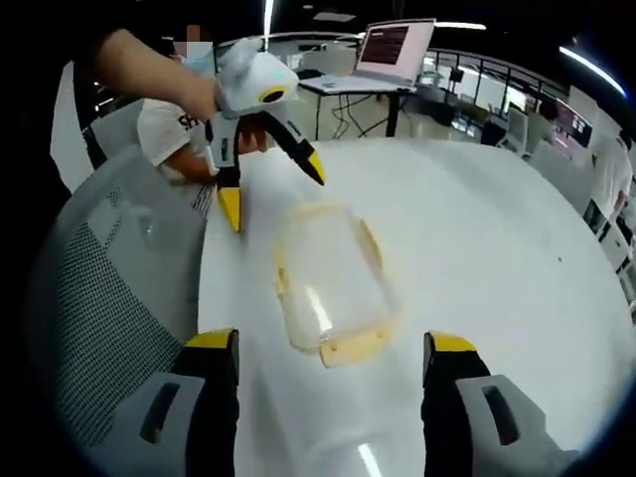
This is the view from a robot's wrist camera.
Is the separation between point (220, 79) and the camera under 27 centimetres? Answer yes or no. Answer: Yes.
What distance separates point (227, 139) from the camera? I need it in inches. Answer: I'd estimate 7.3 inches.
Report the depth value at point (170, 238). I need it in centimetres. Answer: Close to 22.2 centimetres.
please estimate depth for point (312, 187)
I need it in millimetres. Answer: I'd estimate 332 millimetres.
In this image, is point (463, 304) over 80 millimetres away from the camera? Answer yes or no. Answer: Yes.
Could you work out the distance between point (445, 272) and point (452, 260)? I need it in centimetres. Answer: About 2.4 centimetres, straight-line.
